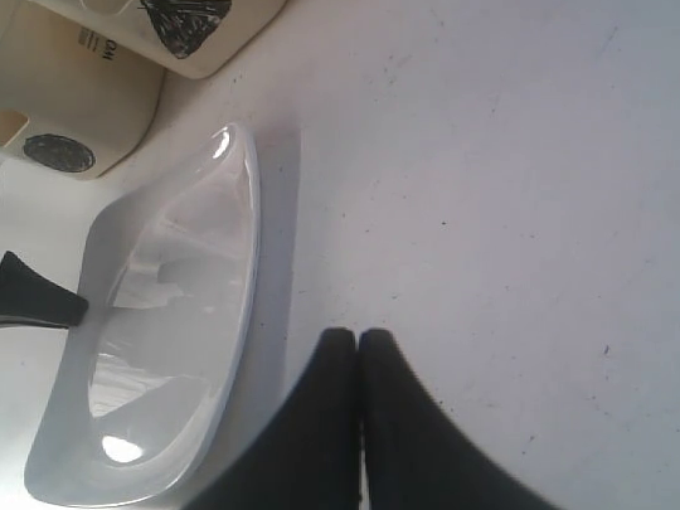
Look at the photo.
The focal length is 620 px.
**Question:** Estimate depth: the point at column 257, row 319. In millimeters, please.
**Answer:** 343 millimeters

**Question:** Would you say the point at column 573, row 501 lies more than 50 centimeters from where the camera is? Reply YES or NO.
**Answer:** NO

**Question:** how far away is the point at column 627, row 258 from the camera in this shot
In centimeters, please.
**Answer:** 21.3 centimeters

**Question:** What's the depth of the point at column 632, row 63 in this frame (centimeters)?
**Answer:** 24.1 centimeters

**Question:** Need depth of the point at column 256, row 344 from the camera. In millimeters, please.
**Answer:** 336 millimeters

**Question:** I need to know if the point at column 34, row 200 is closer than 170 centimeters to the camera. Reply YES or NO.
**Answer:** YES

